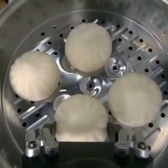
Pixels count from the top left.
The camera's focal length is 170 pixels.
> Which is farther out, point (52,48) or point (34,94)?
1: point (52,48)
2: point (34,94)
1
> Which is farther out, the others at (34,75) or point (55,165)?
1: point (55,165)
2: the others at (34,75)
2
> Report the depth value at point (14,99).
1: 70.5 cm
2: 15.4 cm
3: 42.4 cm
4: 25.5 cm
4
